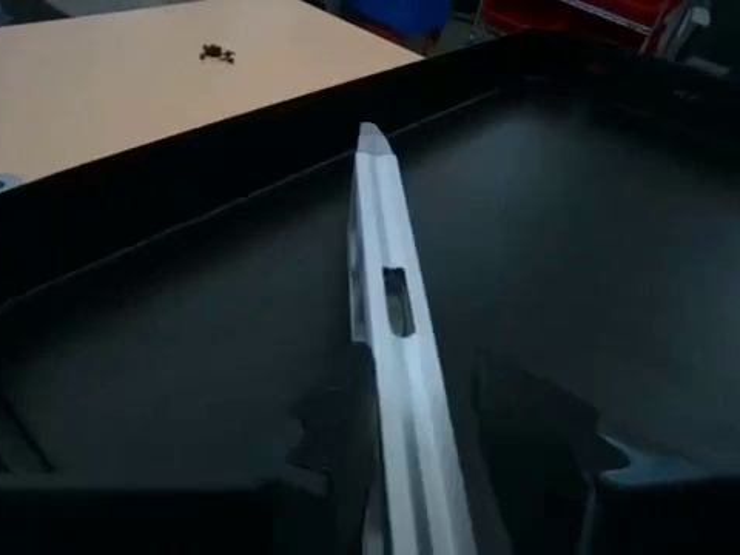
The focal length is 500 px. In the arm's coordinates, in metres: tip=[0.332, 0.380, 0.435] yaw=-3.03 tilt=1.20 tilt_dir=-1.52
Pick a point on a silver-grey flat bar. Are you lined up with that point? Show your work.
Silver-grey flat bar: pixel (384, 293)
Spot straight below the gripper: (421, 368)
Offset right in the picture ≈ -0.009 m
Offset up in the picture ≈ 0.018 m
Picture right, in the arm's axes = (cos(yaw), sin(yaw)) = (cos(-3.03), sin(-3.03)) = (-0.994, -0.111)
Picture up, in the arm's axes = (-sin(yaw), cos(yaw)) = (0.111, -0.994)
Move = offset right · picture right + offset up · picture up = -0.009 · (-0.994, -0.111) + 0.018 · (0.111, -0.994) = (0.011, -0.017) m
Target = tip + move = (0.332, 0.380) + (0.011, -0.017) = (0.343, 0.363) m
Length of the move = √(0.011² + (-0.017)²) = 0.02025 m
Lined up (within 0.02 m)? 0.02025 ≥ 0.02, so no
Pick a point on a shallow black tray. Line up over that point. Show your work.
Shallow black tray: pixel (680, 232)
Spot straight below the gripper: (421, 368)
Offset right in the picture ≈ 0.142 m
Offset up in the picture ≈ 0.124 m
Picture right, in the arm's axes = (cos(yaw), sin(yaw)) = (cos(-3.03), sin(-3.03)) = (-0.994, -0.111)
Picture up, in the arm's axes = (-sin(yaw), cos(yaw)) = (0.111, -0.994)
Move = offset right · picture right + offset up · picture up = 0.142 · (-0.994, -0.111) + 0.124 · (0.111, -0.994) = (-0.127, -0.139) m
Target = tip + move = (0.332, 0.380) + (-0.127, -0.139) = (0.205, 0.241) m
Length of the move = √((-0.127)² + (-0.139)²) = 0.188 m
Lined up already (within 0.02 m)? 0.188 ≥ 0.02, so no
